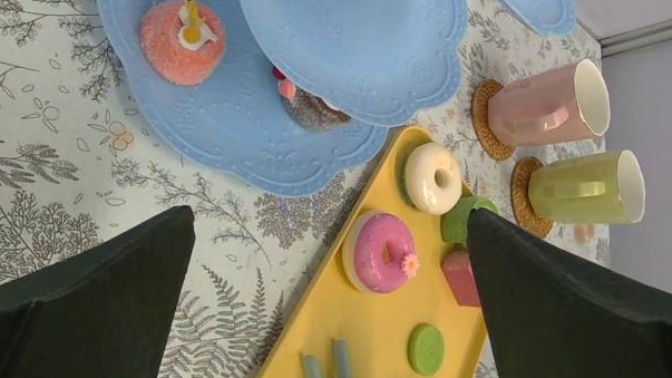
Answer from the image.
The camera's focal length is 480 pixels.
Relative to the gripper, the pink doughnut seen at (379, 233) is on the right.
The distance between the camera and the yellow tray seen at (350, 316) comes out to 39.5 cm.
The green cookie seen at (455, 219) lies roughly 34.9 cm from the fingertips.
